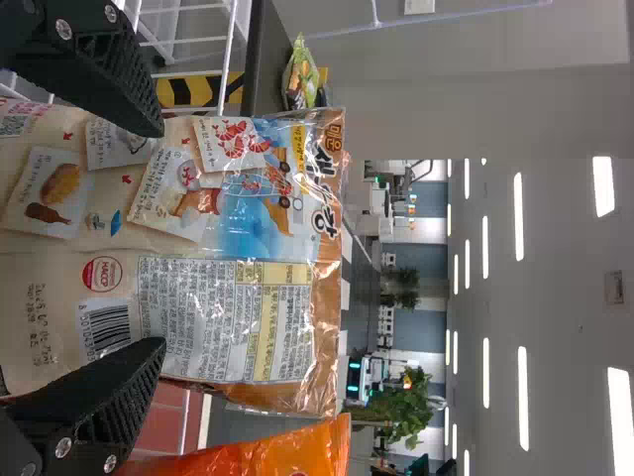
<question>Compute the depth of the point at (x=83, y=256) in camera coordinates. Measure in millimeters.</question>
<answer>~168 mm.</answer>
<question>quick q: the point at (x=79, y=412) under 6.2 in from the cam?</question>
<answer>Yes.</answer>
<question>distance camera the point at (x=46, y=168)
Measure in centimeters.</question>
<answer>~17.4 cm.</answer>
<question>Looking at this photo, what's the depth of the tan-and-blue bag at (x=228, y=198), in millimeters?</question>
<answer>~187 mm.</answer>
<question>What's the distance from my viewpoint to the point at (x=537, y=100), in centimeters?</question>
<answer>~157.0 cm.</answer>
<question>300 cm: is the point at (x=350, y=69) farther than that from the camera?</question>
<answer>No.</answer>
